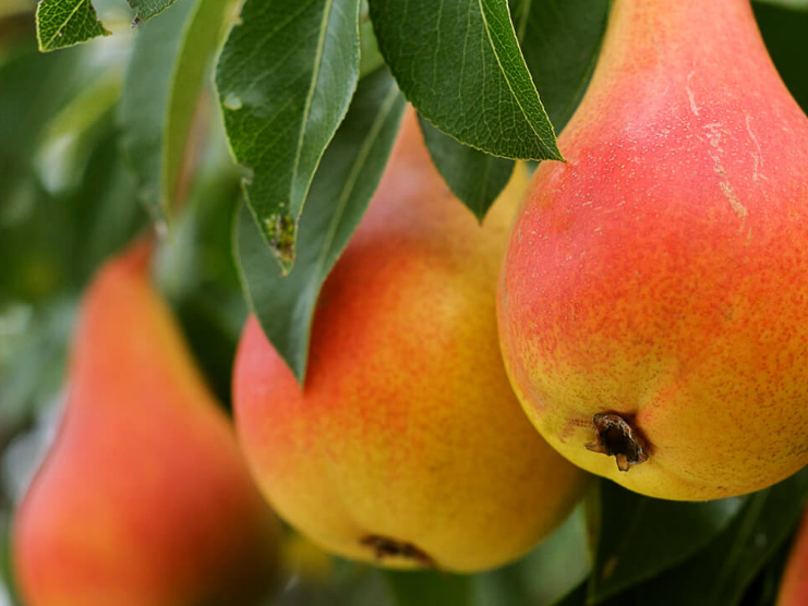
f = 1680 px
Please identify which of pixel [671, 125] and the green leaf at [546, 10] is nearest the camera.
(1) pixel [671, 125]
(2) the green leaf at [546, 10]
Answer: 1
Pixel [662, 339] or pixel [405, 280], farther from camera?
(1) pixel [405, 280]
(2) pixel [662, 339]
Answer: 1
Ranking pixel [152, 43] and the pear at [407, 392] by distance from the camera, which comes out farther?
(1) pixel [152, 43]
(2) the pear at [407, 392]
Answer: 1
